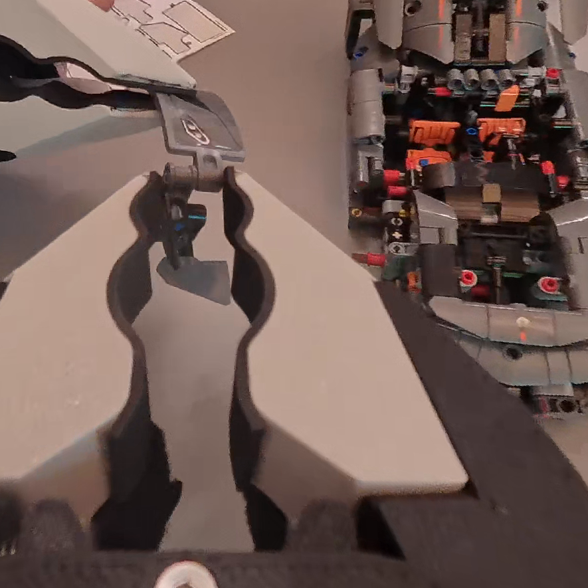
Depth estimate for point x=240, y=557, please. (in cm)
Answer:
5.6 centimeters
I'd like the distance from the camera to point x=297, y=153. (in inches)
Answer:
13.2 inches
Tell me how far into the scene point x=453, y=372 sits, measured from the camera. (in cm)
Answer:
8.5 centimeters
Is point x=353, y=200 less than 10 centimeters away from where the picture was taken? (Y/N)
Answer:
N
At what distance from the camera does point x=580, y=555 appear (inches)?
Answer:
2.7 inches
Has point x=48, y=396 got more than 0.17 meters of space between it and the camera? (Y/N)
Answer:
N
